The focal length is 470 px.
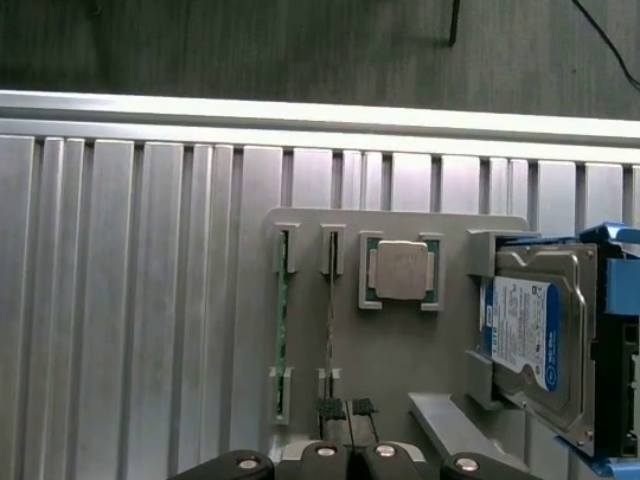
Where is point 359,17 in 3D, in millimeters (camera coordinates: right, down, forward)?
(107, -599, 1243)

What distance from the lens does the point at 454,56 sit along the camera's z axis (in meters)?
1.251

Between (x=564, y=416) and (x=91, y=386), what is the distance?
330mm

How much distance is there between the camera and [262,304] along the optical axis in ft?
1.199

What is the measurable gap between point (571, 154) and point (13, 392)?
1.589 ft

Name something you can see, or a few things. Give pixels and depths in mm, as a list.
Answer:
- square processor chip (401, 269): 351 mm
- grey holder (418, 350): 364 mm
- silver hard drive (537, 343): 268 mm

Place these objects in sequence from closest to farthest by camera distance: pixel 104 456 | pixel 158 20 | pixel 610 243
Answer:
pixel 610 243, pixel 104 456, pixel 158 20

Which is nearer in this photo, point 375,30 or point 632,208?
point 632,208

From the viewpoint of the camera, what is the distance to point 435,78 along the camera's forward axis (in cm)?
124.6

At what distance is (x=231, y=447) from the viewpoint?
362mm

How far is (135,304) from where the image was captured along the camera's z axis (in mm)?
366

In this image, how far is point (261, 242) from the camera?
36.8 cm

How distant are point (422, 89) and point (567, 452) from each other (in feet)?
3.431

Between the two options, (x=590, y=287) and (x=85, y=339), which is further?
(x=85, y=339)

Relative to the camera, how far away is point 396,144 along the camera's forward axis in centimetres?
37.6

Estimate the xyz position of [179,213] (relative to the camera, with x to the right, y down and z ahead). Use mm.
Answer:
(-111, -21, 370)

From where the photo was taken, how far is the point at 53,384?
363 millimetres

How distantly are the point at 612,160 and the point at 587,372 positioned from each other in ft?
0.762
